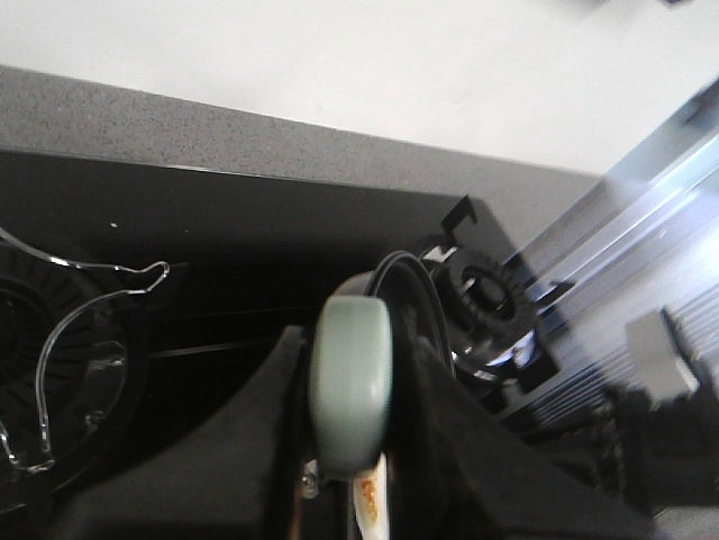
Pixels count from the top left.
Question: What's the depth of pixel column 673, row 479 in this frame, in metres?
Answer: roughly 0.308 m

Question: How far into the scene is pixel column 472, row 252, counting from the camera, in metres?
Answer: roughly 0.609 m

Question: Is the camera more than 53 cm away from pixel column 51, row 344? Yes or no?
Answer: no

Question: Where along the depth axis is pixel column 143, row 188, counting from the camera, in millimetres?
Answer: roughly 459 mm

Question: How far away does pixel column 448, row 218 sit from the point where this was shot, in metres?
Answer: roughly 0.630 m

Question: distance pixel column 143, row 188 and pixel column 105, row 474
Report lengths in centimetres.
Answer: roughly 23.2 cm

